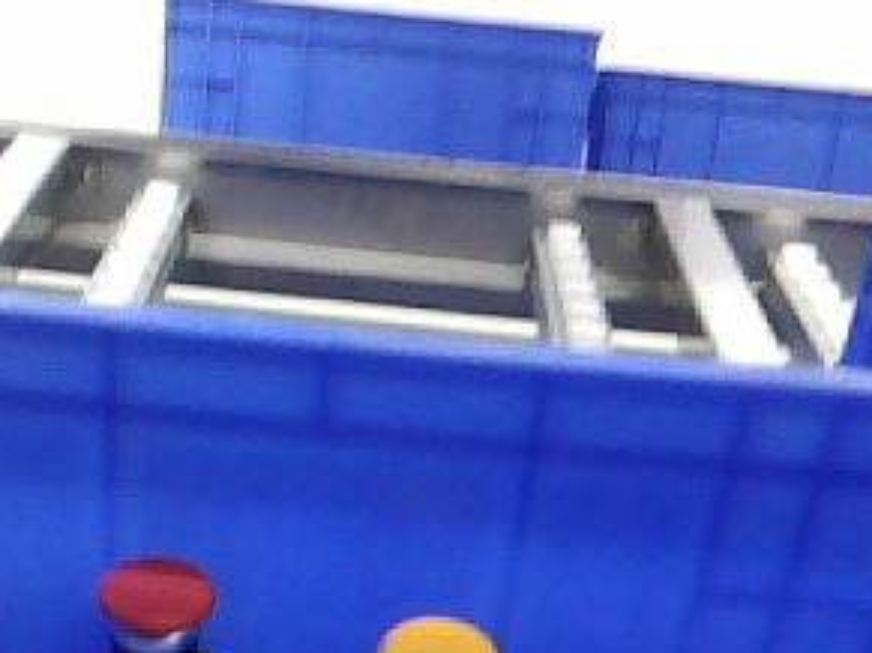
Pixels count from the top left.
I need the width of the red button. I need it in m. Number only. 0.036
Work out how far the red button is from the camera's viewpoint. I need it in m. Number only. 0.466
